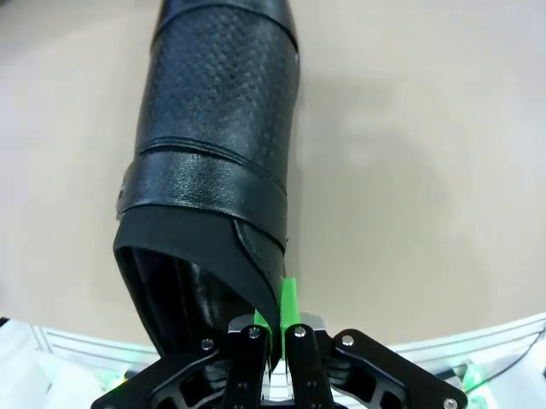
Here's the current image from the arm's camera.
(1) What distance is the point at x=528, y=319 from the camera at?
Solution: 0.381 metres
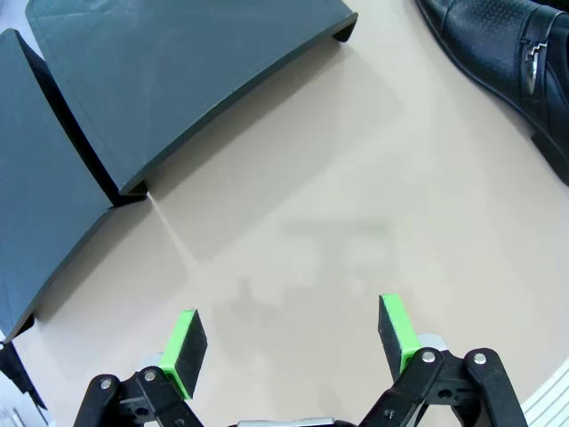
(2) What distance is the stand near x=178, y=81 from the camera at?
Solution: 0.198 metres
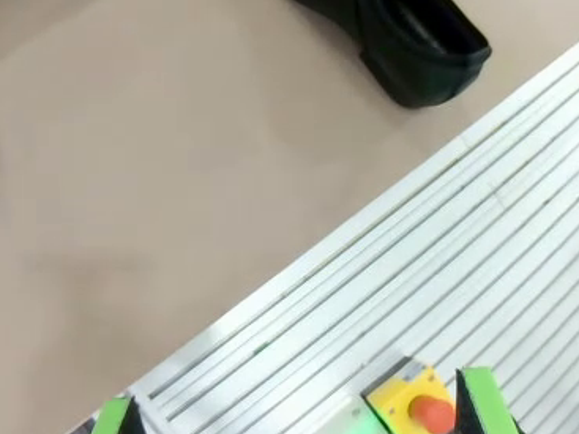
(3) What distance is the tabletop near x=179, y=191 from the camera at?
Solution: 0.444 metres
